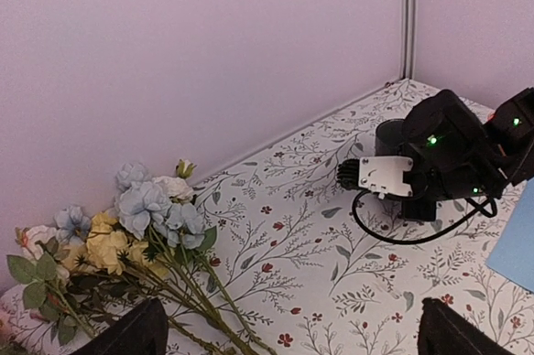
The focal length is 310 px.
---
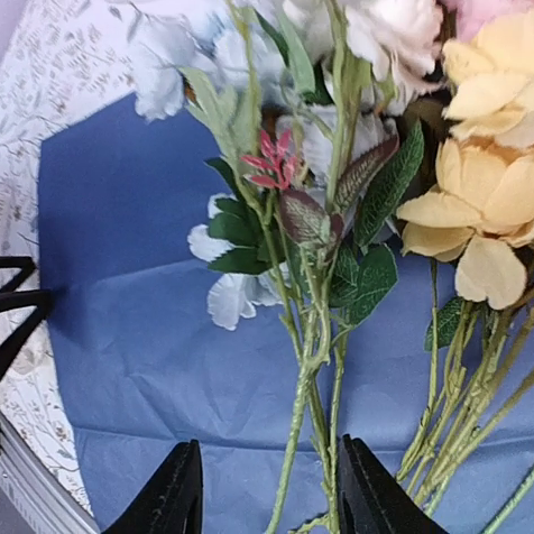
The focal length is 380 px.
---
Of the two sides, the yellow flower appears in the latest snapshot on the right.
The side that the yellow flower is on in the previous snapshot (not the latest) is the left.
